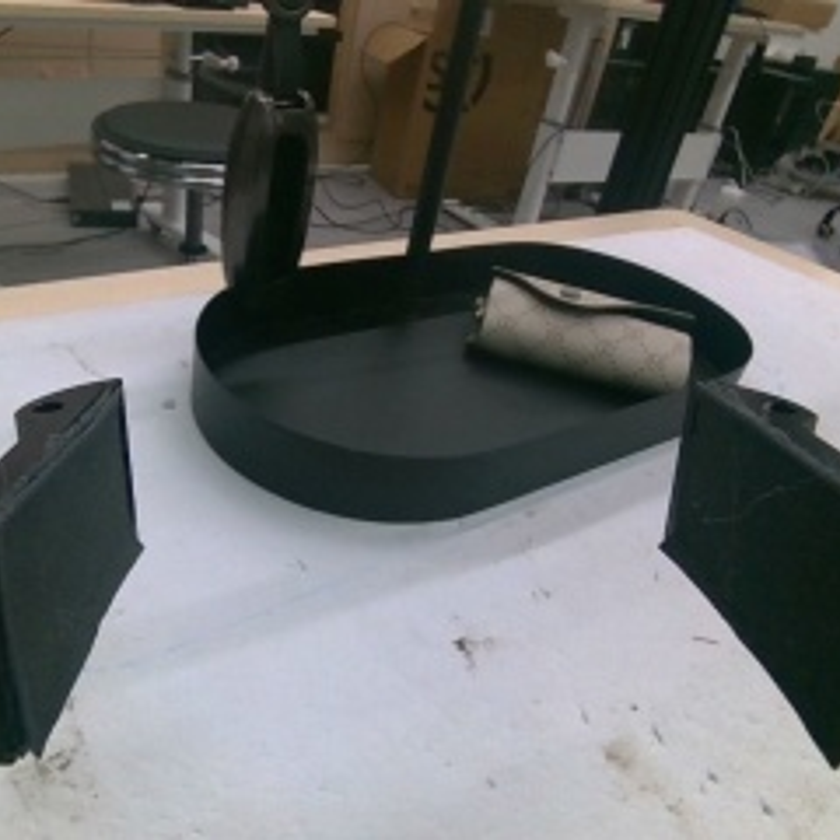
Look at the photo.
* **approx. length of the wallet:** 10.6 cm.
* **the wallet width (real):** 4.4 cm.
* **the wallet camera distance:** 37.2 cm.
